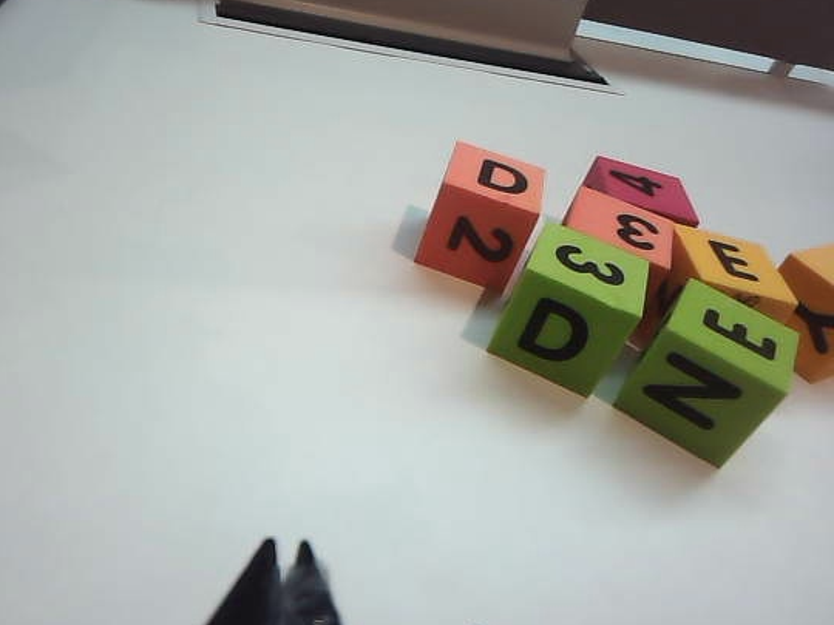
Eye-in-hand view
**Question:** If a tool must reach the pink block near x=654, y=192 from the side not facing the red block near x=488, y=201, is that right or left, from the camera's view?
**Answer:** Right.

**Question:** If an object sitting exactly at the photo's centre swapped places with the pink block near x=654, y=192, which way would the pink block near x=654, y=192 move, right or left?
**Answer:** Left.

